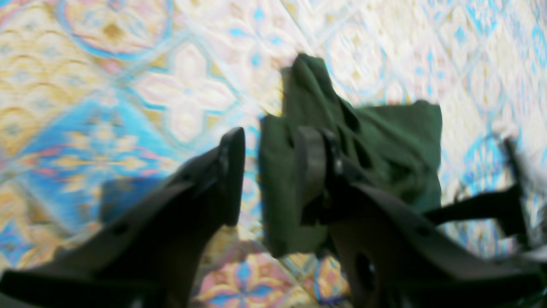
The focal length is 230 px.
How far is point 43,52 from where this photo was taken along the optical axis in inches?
6.98

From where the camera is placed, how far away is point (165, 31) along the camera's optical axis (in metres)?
0.206

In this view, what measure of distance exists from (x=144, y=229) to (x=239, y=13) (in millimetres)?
233

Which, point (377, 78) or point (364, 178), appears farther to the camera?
point (377, 78)

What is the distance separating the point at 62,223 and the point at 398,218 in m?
0.238

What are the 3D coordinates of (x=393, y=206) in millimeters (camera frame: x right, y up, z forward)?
(35, -15, 71)

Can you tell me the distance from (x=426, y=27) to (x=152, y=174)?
38.7 cm

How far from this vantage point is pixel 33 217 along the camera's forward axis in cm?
17.5

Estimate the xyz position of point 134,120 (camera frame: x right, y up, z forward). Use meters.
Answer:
(-0.123, 0.031, 0.198)

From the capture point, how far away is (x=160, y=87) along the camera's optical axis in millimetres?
205

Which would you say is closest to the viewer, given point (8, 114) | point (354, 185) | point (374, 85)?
point (354, 185)

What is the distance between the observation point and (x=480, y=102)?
0.355m

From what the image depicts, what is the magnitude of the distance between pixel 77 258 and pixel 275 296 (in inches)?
9.12

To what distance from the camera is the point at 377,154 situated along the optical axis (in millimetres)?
242

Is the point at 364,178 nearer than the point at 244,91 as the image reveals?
Yes

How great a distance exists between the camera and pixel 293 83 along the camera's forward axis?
0.248 meters

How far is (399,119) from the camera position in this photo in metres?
0.276

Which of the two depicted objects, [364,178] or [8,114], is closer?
[364,178]

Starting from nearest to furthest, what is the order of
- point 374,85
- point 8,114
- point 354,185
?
point 354,185, point 8,114, point 374,85

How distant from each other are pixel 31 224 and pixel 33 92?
101 mm

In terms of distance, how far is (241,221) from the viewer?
230 millimetres

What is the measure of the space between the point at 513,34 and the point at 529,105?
0.127m

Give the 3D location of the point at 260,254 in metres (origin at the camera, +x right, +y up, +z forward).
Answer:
(-0.018, -0.099, 0.236)
